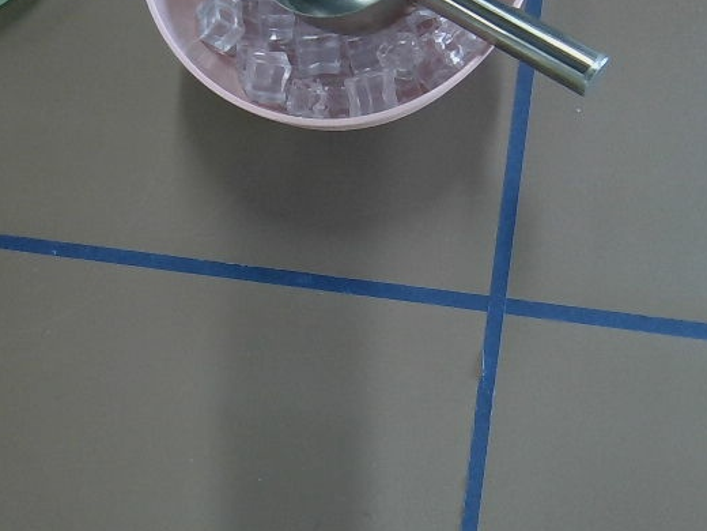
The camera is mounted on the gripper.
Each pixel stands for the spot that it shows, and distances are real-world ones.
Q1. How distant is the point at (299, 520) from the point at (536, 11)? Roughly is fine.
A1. 352 mm

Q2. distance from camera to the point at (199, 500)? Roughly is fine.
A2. 401 mm

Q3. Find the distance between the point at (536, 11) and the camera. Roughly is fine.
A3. 394 mm

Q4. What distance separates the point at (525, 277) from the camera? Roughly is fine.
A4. 388 mm

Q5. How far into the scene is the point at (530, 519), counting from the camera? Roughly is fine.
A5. 384 mm

